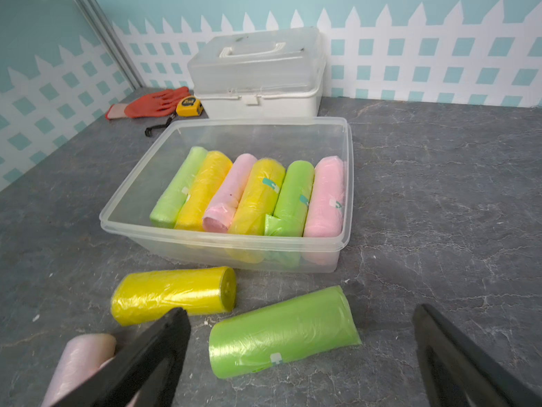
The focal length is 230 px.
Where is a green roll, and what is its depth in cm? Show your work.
Pixel: (302, 327)
Edges: (209, 351), (351, 314)
Apparent span = sqrt((351 - 209)^2 + (351 - 314)^2) = 147 px
Actual span: about 14.1 cm
Depth = focal length * actual span / apparent span = 230 * 14.1 / 147 = 22.1 cm
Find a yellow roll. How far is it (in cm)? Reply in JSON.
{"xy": [201, 291], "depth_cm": 25.8}
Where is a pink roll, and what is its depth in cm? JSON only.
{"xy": [219, 213], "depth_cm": 30.9}
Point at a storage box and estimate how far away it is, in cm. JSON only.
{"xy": [288, 140], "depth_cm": 38.7}
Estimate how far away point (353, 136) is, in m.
0.463
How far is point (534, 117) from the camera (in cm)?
43.9
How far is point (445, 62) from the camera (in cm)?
48.0
